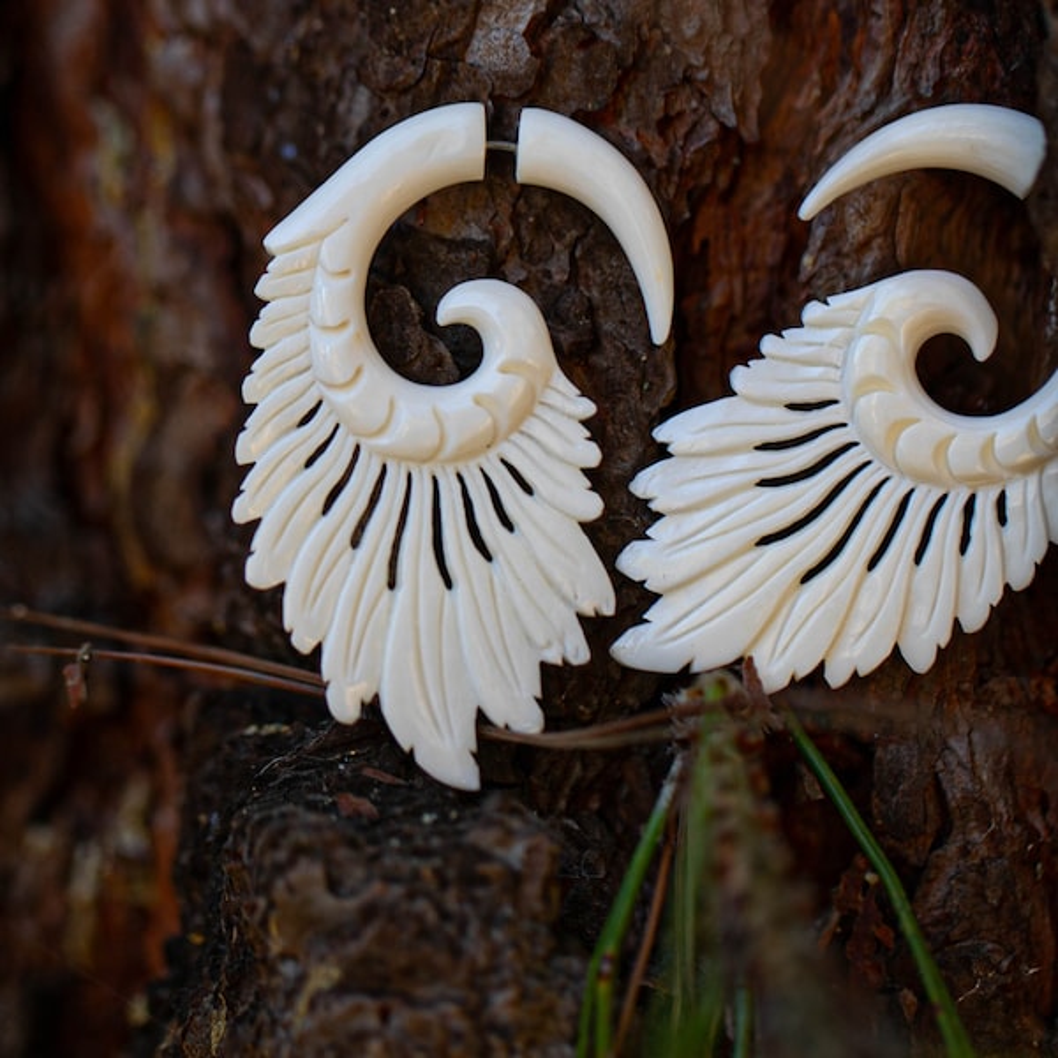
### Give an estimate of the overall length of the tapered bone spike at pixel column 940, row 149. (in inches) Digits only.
0.8

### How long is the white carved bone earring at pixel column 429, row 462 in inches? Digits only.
2.2

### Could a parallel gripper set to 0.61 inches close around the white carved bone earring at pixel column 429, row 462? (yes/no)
No.

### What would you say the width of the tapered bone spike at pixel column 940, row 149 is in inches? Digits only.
0.2

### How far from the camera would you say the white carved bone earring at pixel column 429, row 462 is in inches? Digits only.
5.8

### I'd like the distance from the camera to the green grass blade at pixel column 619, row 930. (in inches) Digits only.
5.1

